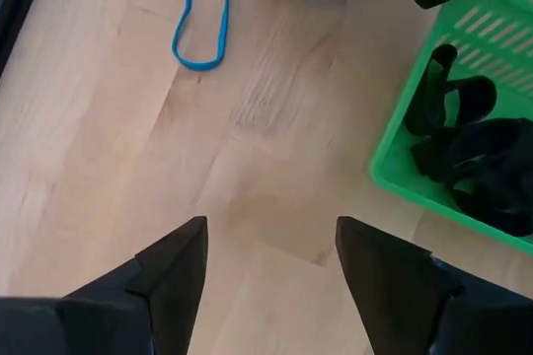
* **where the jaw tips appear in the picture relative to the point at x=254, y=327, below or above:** above
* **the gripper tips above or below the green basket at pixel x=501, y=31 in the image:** below
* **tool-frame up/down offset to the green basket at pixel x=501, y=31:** up: 7.3 centimetres
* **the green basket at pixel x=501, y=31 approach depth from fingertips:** 9.1 centimetres
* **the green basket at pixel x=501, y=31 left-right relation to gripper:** right
